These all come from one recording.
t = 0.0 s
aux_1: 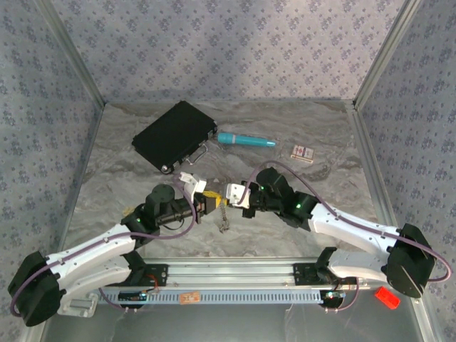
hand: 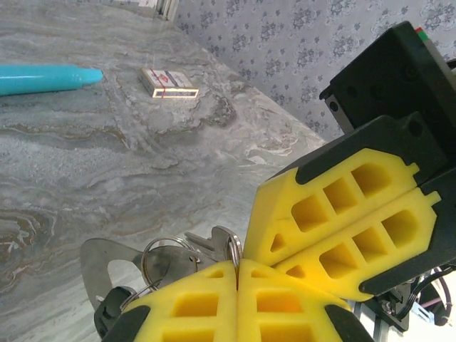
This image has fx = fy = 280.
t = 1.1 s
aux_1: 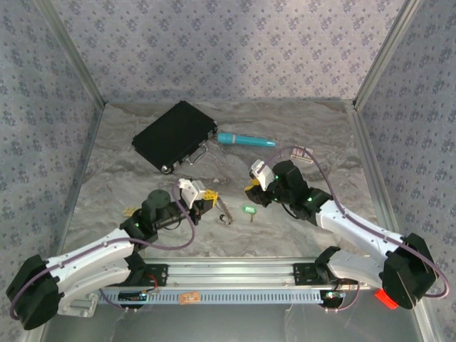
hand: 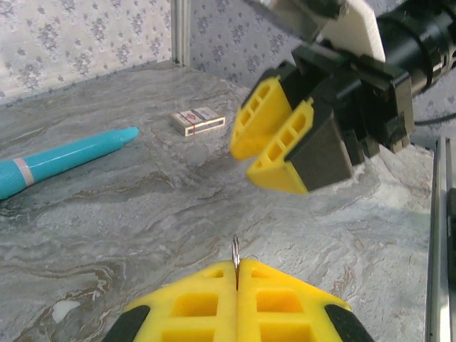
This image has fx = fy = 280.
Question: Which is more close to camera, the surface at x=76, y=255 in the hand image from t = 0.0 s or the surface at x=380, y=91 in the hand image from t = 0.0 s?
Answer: The surface at x=380, y=91 in the hand image from t = 0.0 s is the nearer one.

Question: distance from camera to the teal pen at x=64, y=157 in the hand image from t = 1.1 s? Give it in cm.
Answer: I'd say 37.3 cm.

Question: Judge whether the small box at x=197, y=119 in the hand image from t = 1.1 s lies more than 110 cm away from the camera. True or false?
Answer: false

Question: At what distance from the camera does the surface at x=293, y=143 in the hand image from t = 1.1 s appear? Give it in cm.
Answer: The surface at x=293, y=143 in the hand image from t = 1.1 s sits about 16.5 cm away.

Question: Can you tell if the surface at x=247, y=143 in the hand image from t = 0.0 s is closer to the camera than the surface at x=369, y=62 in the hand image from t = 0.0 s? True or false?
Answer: false

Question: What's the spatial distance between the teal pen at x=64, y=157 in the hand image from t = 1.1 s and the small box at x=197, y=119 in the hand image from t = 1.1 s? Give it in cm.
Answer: Approximately 22.6 cm.

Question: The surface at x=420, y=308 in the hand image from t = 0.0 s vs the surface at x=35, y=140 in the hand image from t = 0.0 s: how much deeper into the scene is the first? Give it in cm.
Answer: My estimate is 8.6 cm.

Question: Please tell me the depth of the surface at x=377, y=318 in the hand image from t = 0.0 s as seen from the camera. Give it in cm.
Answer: Approximately 35.0 cm.

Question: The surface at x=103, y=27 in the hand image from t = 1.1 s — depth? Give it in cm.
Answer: Maybe 63.4 cm.

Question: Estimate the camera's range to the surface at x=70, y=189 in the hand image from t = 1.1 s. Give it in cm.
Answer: The depth is 36.5 cm.

